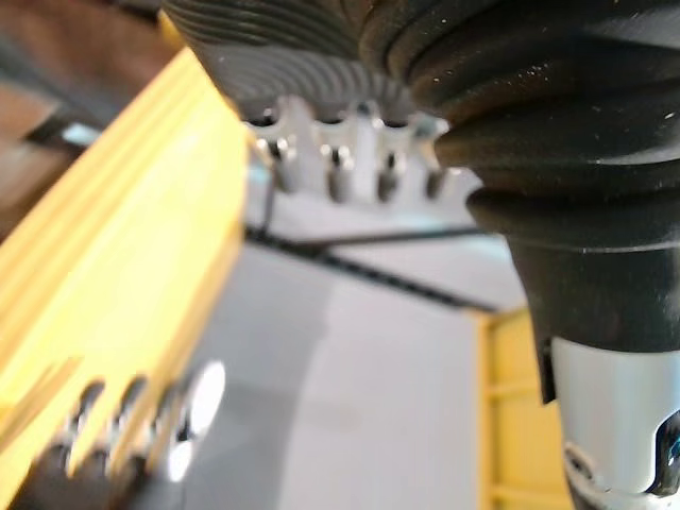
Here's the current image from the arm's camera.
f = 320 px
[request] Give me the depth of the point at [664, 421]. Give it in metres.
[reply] 0.062 metres
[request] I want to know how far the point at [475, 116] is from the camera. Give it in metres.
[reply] 0.062 metres
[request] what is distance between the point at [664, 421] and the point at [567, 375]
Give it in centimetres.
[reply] 1.7 centimetres
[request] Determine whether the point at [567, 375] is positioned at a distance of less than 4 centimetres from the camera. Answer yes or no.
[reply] no
